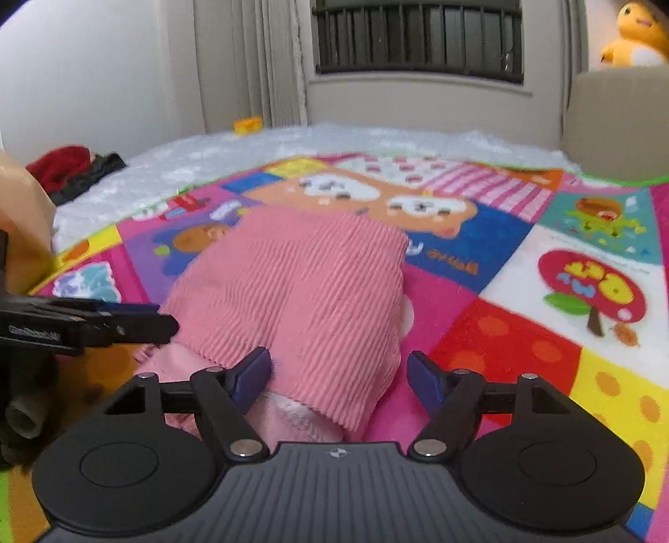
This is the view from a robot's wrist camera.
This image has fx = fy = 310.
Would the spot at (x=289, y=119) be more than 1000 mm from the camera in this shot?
yes
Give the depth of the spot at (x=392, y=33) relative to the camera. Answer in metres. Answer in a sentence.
The distance from the camera to the spot at (x=392, y=33) is 1.593 m.
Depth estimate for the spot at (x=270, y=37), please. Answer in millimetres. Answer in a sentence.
The camera sees the spot at (x=270, y=37) at a depth of 1749 mm.
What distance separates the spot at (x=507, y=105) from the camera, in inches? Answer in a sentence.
The range from the camera to the spot at (x=507, y=105) is 57.0 in.
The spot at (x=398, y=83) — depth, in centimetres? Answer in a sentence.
The spot at (x=398, y=83) sits 171.0 cm from the camera.
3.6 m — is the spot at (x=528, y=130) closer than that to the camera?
yes
